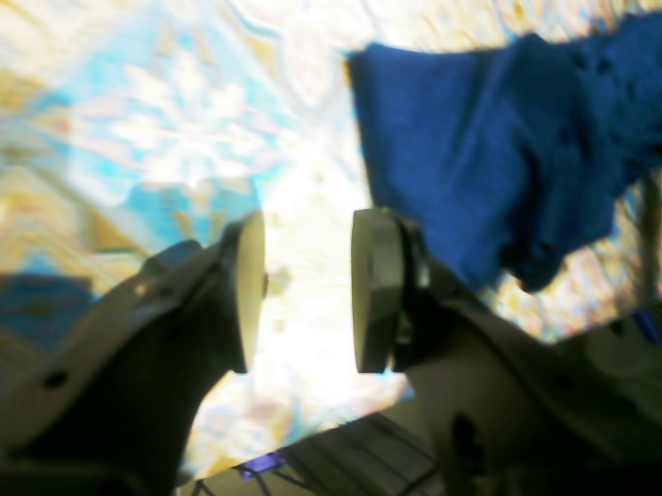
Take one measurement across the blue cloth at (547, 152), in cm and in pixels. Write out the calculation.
Actual size ~ 16.4 cm
Edges: (534, 35), (560, 264)
Size in pixels = sqrt((560 - 534)**2 + (264 - 35)**2) = 230 px
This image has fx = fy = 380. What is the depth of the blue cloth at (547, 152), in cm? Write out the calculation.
Distance from the camera = focal length * actual size / size in pixels = 380 * 16.4 / 230 = 27.1 cm
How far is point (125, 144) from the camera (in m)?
0.155
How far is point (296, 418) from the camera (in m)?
0.207
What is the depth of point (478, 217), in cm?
26.1
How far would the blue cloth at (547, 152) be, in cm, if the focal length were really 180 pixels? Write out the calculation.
Distance from the camera = focal length * actual size / size in pixels = 180 * 16.4 / 230 = 12.8 cm
